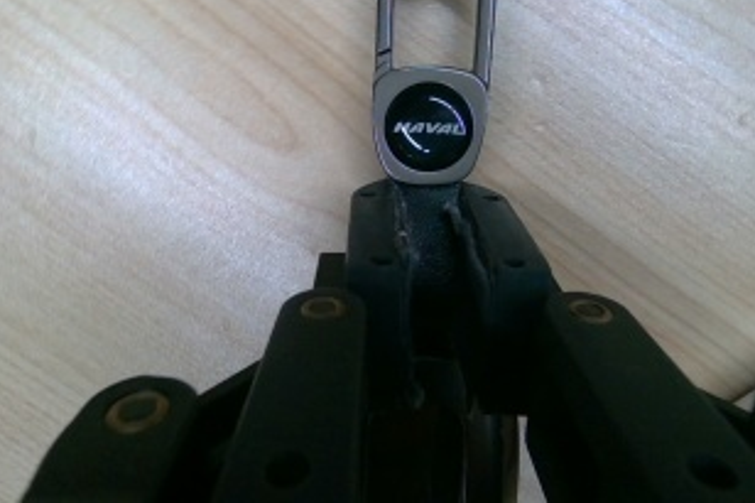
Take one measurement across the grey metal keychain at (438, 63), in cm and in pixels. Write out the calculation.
Real size ~ 1.8 cm
Opposite edges: (377, 61), (490, 66)
Size in the image = sqrt((490 - 377)**2 + (66 - 61)**2) = 113 px
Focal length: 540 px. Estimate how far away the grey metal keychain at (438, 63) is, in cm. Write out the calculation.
Depth = focal length * real size / size in the image = 540 * 1.8 / 113 = 8.6 cm
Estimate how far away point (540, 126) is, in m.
0.11
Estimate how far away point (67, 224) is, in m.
0.11
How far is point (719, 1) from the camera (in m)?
0.10
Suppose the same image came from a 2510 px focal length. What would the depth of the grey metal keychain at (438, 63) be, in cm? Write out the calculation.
Depth = focal length * real size / size in the image = 2510 * 1.8 / 113 = 40.0 cm
